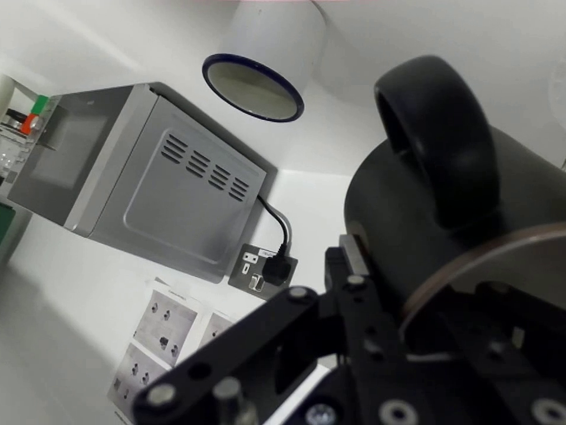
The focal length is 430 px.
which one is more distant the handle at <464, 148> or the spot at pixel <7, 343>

The spot at pixel <7, 343>.

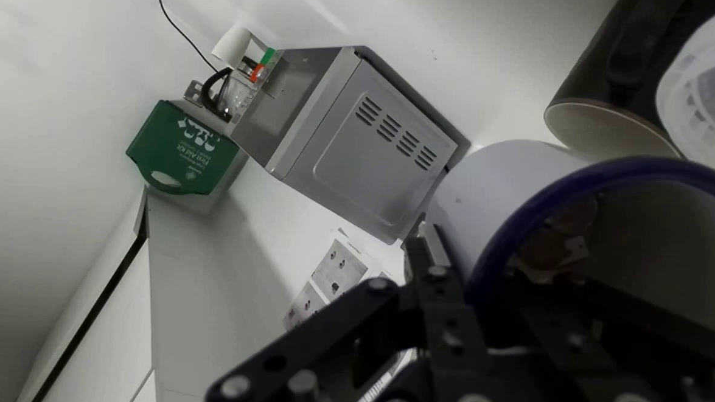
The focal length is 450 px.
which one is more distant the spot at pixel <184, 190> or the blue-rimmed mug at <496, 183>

The spot at pixel <184, 190>.

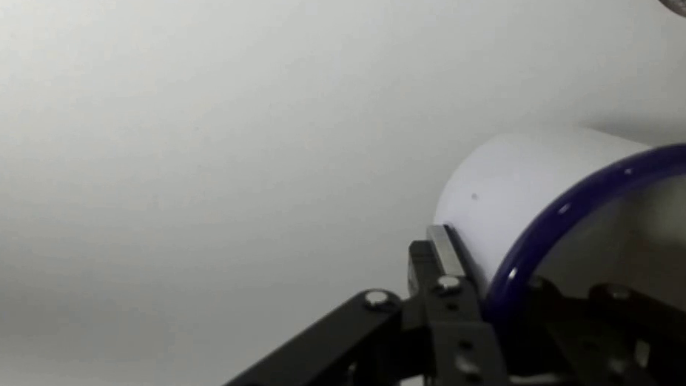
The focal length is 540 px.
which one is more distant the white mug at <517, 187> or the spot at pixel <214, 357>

The spot at pixel <214, 357>.

